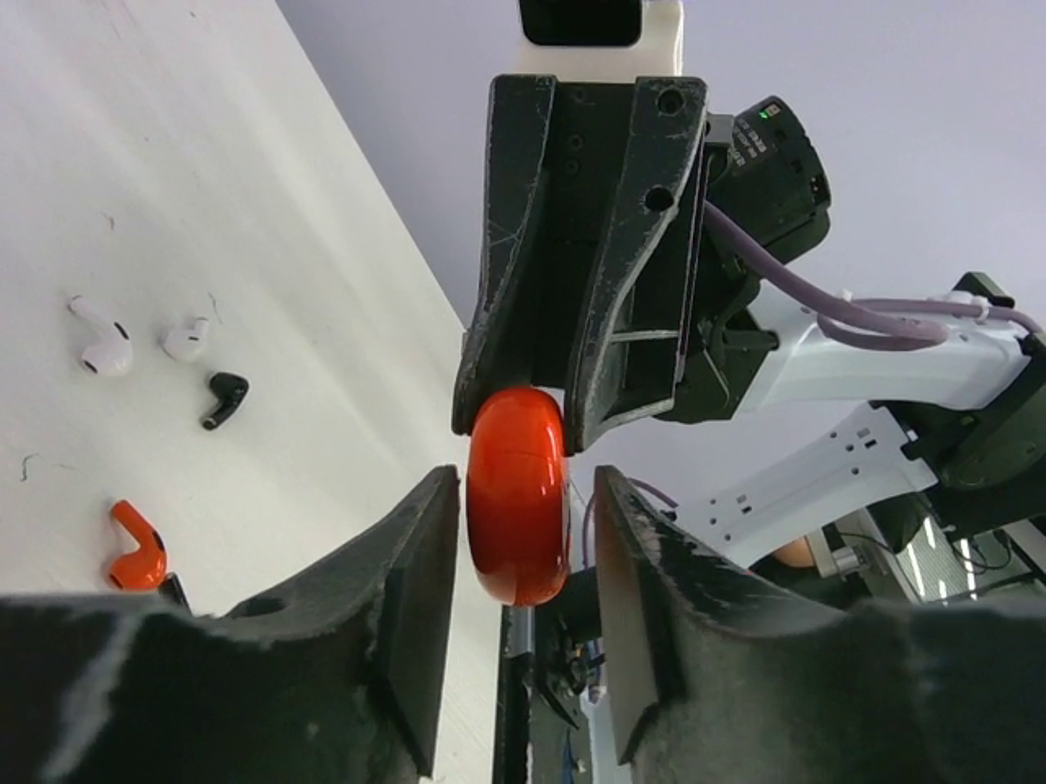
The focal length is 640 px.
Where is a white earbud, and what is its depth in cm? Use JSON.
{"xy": [110, 358], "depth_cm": 23.2}
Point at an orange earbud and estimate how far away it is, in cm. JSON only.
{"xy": [517, 485], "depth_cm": 12.8}
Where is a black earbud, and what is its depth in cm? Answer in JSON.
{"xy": [231, 387], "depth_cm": 29.0}
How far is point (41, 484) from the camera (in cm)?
19.8
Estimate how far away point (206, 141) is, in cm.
36.8
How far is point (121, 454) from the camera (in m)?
0.23
